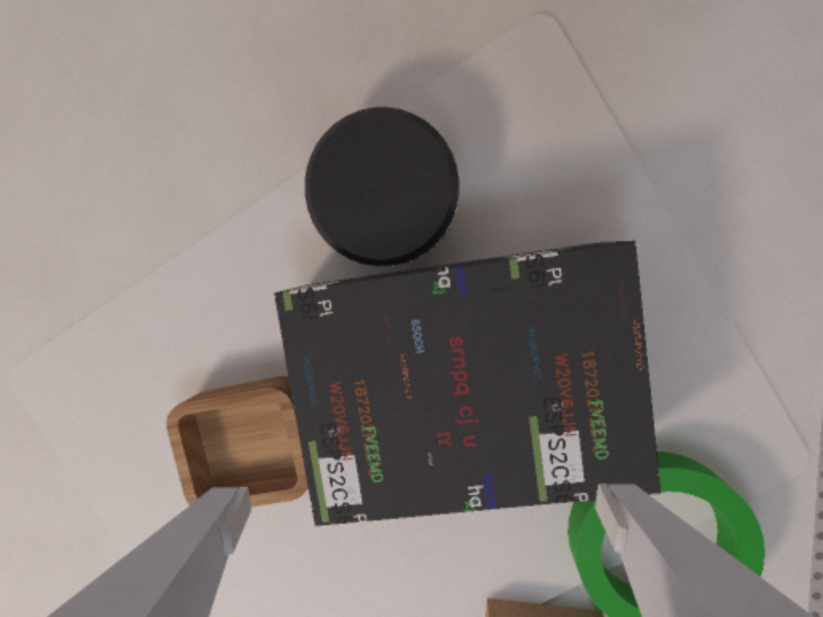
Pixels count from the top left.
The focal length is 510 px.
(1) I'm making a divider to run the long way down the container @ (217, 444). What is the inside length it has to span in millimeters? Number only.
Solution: 65
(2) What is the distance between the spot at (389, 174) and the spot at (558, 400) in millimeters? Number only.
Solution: 145
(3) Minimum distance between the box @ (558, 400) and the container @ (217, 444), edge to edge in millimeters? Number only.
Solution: 10
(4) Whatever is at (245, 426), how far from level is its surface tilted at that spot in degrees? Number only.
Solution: 0
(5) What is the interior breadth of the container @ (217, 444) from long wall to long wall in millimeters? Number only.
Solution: 56
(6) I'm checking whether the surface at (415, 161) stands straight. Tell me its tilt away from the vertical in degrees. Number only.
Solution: 90
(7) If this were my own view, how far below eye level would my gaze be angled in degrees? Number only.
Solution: 82
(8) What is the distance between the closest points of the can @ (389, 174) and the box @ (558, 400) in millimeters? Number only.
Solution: 4
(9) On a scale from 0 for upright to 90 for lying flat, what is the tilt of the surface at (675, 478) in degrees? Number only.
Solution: 89
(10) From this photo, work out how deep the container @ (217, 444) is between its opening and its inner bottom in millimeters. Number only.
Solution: 21
